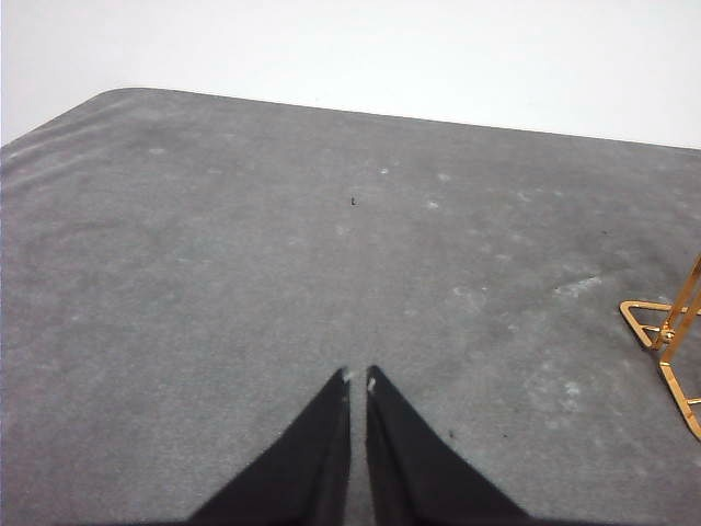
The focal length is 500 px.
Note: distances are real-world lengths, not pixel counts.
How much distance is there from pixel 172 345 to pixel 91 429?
0.063 meters

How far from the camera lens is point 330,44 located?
25.99 inches

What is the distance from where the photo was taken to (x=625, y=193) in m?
0.549

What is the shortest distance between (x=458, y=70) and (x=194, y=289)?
1.639ft

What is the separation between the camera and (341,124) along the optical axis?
65.5 cm

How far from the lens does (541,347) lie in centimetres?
32.0

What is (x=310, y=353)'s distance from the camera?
0.295 meters

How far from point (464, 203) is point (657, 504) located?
311 mm

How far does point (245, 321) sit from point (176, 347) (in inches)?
1.73

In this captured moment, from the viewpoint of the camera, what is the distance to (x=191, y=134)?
57.3cm

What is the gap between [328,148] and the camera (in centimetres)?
57.7

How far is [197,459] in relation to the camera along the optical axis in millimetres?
231

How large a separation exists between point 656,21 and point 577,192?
0.284 meters

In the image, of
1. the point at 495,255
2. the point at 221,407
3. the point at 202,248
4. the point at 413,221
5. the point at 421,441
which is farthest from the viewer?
the point at 413,221

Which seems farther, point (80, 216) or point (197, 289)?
point (80, 216)

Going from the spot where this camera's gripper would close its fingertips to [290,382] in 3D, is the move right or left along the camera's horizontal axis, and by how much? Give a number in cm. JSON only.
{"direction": "left", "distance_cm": 3.9}

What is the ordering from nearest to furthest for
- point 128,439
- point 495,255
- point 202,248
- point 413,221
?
point 128,439
point 202,248
point 495,255
point 413,221

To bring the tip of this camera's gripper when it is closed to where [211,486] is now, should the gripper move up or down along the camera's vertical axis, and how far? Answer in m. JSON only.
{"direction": "down", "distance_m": 0.069}

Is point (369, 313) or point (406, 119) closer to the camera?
point (369, 313)

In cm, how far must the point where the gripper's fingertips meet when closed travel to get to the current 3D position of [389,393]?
1.9

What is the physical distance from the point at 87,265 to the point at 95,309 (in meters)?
0.052

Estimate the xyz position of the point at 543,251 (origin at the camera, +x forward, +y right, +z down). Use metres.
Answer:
(0.424, 0.157, -0.010)

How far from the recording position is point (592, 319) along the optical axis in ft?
1.151

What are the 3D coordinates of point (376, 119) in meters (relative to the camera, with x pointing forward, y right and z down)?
(0.683, 0.024, -0.197)

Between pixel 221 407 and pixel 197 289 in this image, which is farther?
pixel 197 289

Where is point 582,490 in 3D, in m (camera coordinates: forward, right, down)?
(0.237, 0.106, 0.108)

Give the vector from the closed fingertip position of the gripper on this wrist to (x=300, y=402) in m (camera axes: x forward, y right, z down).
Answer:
(0.140, -0.032, 0.044)
